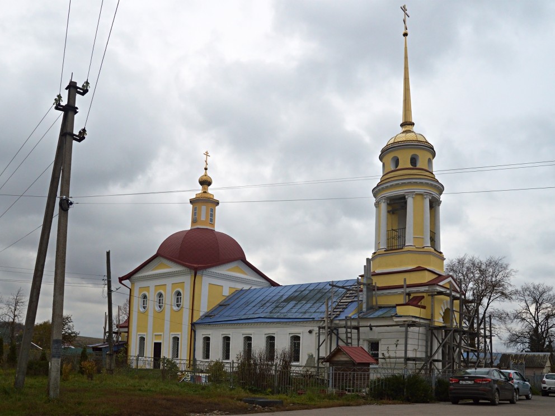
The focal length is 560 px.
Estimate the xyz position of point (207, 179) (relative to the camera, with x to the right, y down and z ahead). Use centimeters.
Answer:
(-504, -204, 4076)

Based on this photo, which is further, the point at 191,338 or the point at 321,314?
the point at 191,338

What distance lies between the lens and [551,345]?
54.4m

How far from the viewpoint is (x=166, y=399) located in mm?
14780

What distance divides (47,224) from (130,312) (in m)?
23.5

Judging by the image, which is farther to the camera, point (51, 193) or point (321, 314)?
point (321, 314)

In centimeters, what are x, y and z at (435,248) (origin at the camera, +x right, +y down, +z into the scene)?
(751, 193, 2676)

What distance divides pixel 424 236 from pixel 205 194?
18509mm

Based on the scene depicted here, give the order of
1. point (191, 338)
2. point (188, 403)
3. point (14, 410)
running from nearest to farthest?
point (14, 410)
point (188, 403)
point (191, 338)

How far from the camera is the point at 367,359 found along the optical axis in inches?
812

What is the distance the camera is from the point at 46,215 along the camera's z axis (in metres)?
15.7

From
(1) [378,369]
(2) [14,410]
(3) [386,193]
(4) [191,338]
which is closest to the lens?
(2) [14,410]

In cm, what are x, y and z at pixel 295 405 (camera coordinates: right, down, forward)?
(50, 556, 1583)

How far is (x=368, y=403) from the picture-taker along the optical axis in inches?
684

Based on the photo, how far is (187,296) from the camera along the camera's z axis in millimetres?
34295

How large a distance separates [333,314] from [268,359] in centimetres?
629

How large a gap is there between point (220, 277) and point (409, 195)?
1435 cm

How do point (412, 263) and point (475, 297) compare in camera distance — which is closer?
point (412, 263)

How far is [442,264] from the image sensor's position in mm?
26590

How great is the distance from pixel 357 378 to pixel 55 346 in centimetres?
1040

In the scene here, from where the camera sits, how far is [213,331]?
105 feet

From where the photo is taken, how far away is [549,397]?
26.7 metres

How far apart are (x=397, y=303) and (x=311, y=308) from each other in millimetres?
4830
